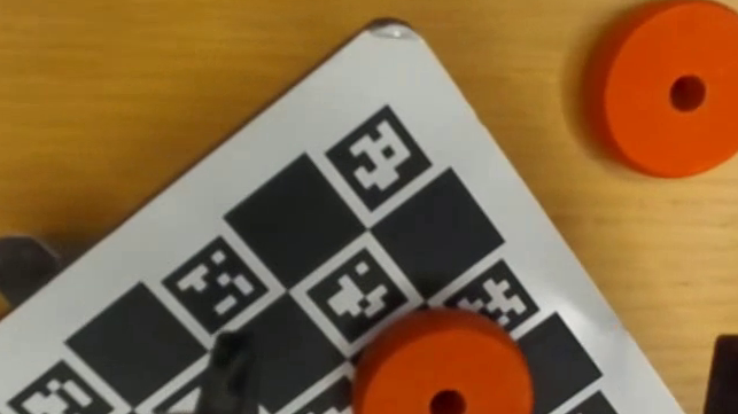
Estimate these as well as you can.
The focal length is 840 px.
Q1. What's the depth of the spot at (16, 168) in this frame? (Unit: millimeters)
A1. 172 millimeters

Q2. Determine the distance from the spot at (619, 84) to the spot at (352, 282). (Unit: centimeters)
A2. 6.7 centimeters

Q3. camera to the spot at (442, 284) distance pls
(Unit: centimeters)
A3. 17.1 centimeters

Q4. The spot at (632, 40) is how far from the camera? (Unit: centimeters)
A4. 17.2 centimeters

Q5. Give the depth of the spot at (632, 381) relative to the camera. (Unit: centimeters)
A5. 18.6 centimeters

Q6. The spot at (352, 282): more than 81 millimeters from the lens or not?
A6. Yes

